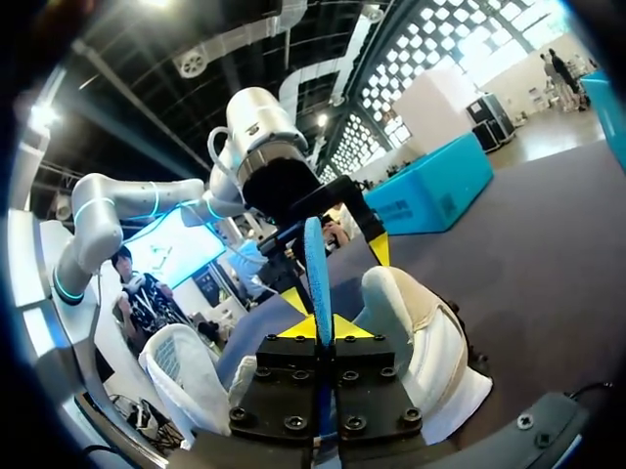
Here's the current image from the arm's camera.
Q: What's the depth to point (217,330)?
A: approx. 124.8 inches
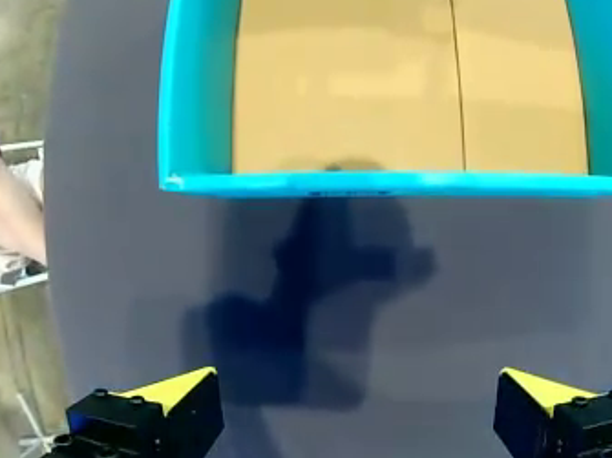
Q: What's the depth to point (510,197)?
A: approx. 13.0 inches
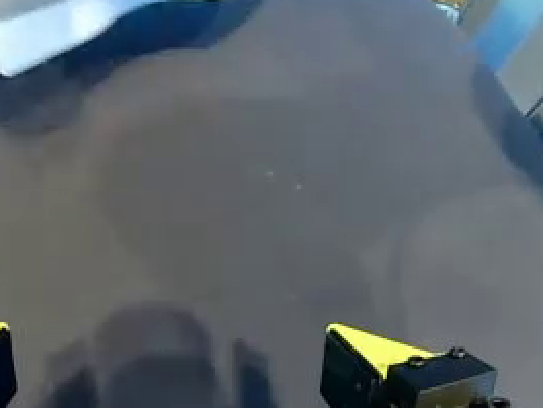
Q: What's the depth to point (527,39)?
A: approx. 23.6 inches
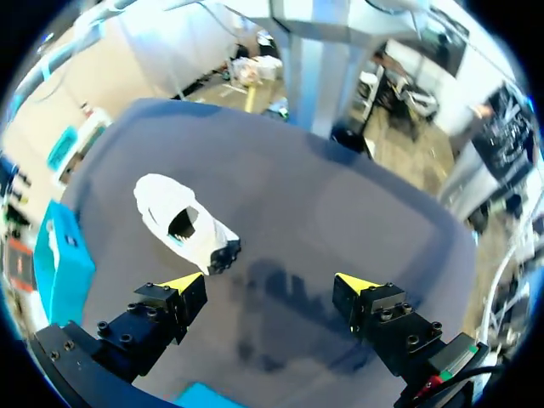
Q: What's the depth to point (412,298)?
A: approx. 10.2 inches
